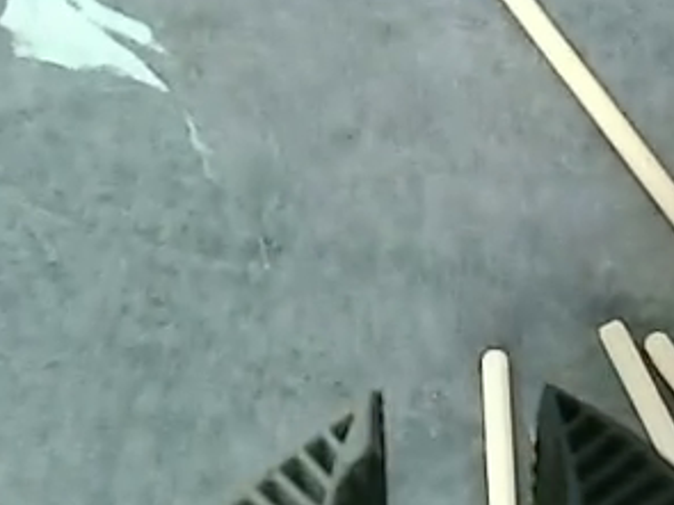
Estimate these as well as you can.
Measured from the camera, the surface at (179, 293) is twenty-two centimetres away.
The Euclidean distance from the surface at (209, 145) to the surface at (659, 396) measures eleven centimetres.
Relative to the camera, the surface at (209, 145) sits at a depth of twenty-three centimetres.
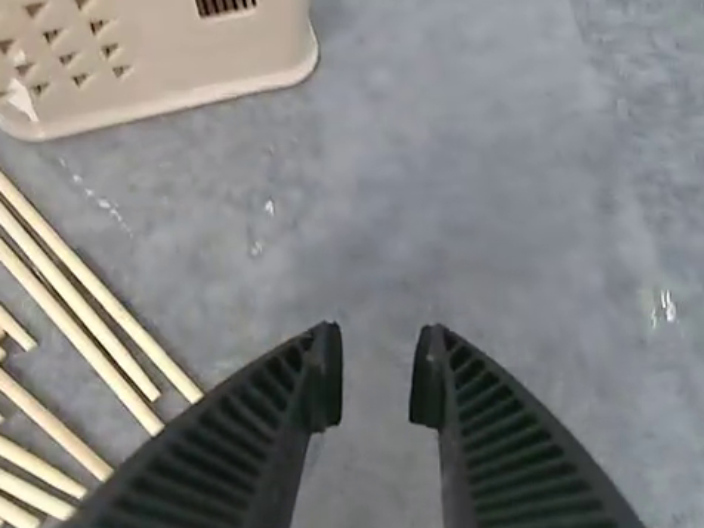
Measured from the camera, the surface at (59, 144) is thirty centimetres away.
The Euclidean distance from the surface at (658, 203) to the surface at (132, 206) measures twenty-four centimetres.
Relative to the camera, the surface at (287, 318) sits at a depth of twenty-eight centimetres.
